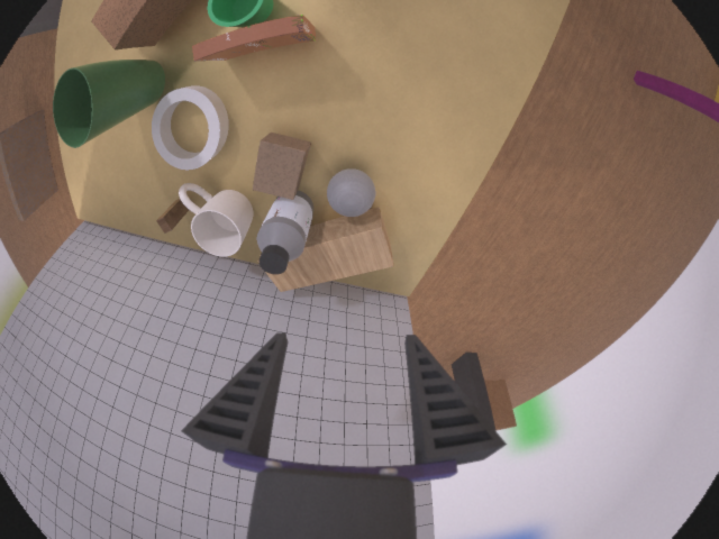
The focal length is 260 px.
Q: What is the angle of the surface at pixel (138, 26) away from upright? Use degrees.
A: 0
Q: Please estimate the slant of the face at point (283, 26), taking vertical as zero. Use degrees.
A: 90
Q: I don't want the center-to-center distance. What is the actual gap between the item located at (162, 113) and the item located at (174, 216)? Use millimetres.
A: 58
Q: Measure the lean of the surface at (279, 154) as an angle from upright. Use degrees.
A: 90
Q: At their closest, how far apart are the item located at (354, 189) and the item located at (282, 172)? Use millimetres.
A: 34
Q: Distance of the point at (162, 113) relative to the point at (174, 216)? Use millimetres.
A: 142
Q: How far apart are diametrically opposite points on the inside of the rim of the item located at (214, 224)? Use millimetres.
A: 70
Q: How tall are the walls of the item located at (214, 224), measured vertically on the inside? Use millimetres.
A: 52
